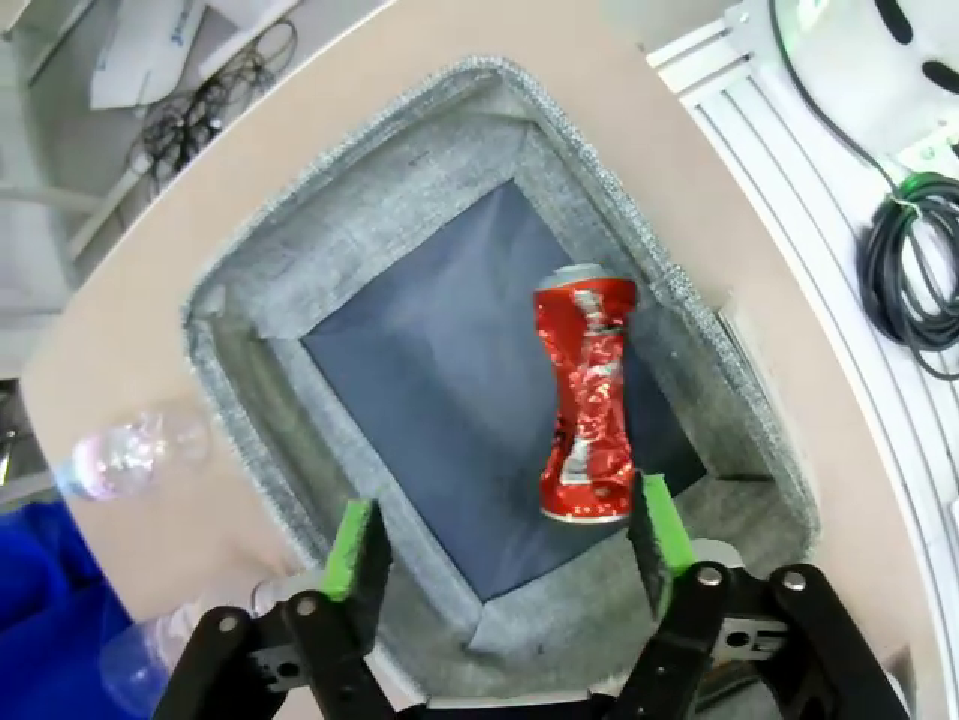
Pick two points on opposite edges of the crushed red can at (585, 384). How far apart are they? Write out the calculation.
Real span: about 12.4 cm
Opposite edges: (585, 264), (585, 522)
Apparent span = 522 - 264 = 258 px
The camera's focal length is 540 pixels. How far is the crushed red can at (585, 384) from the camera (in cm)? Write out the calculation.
Distance from the camera = focal length * real span / apparent span = 540 * 12.4 / 258 = 26.0 cm
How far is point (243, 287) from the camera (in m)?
0.29
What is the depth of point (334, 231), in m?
0.30
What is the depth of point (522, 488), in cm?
30.8
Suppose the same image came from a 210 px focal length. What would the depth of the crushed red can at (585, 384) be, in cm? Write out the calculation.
Distance from the camera = focal length * real span / apparent span = 210 * 12.4 / 258 = 10.1 cm
